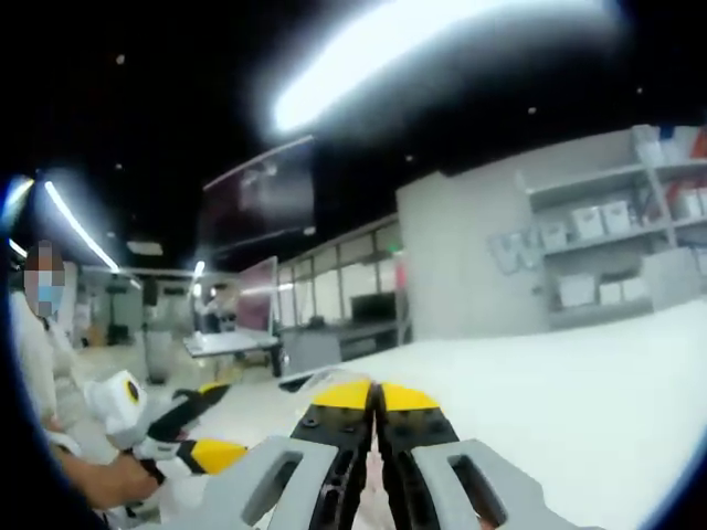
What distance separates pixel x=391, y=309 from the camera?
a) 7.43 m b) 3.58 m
b)
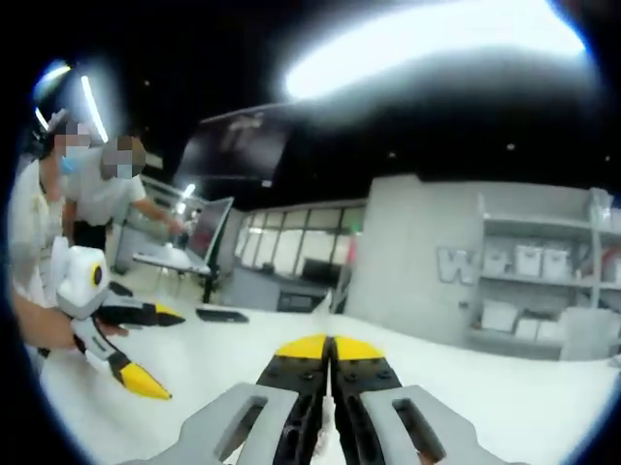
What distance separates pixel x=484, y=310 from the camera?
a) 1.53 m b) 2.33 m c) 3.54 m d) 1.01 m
a)
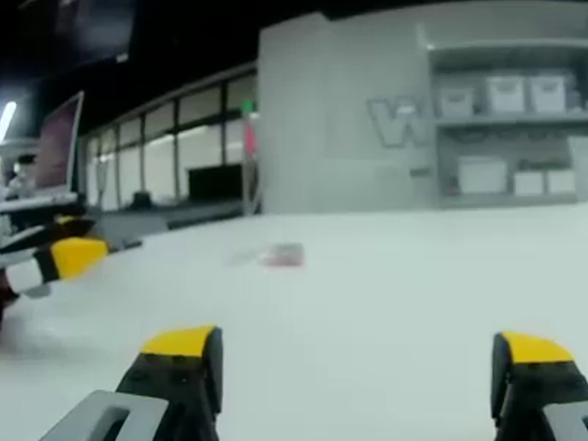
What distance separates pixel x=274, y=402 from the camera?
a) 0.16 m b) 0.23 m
a)
